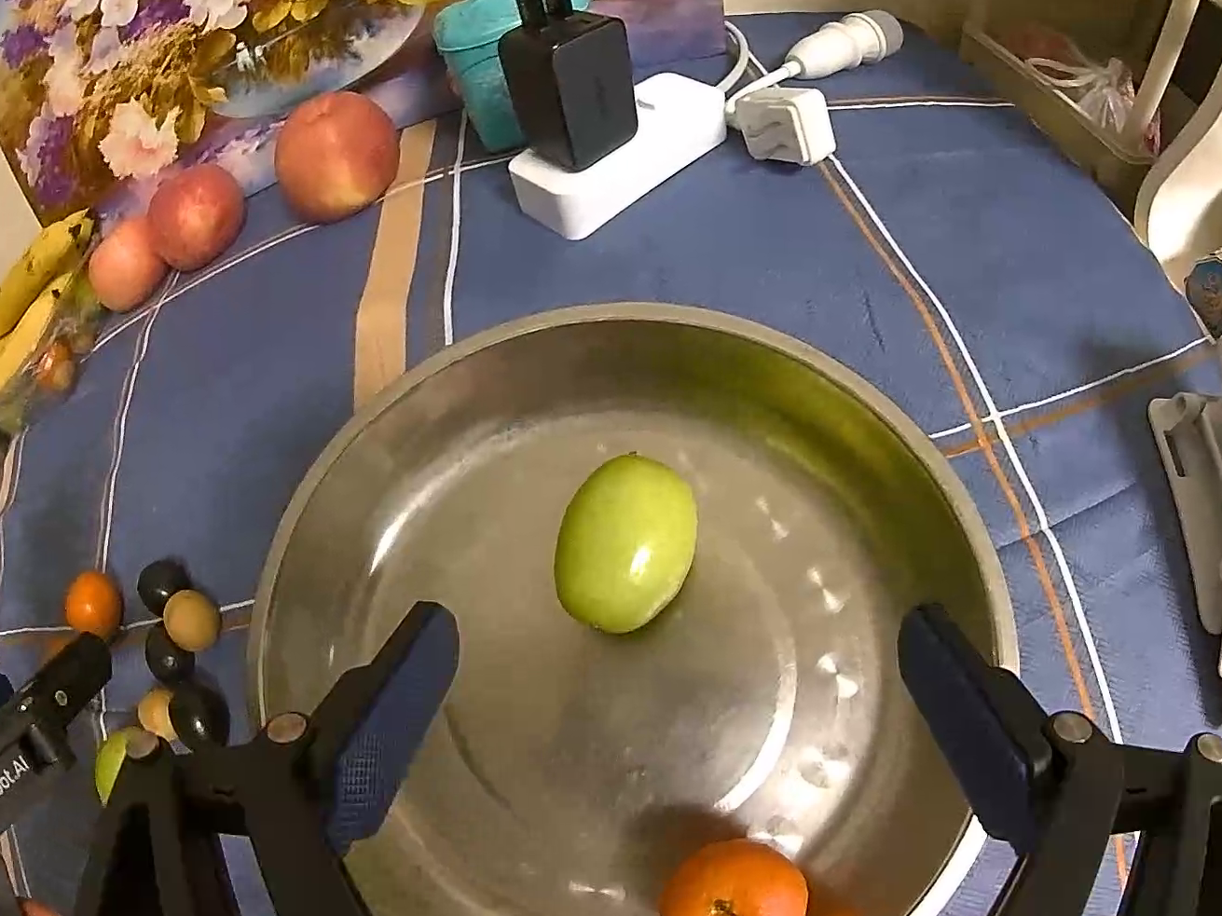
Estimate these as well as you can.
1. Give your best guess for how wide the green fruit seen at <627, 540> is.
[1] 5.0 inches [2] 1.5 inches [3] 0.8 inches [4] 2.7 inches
[2] 1.5 inches
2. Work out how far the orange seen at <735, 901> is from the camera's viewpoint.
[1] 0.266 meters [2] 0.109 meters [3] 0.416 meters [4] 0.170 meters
[2] 0.109 meters
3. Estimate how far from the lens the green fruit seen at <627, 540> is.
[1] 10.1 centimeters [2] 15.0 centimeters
[2] 15.0 centimeters
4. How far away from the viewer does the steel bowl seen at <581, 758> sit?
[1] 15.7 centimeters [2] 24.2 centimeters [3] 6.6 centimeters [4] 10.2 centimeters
[1] 15.7 centimeters
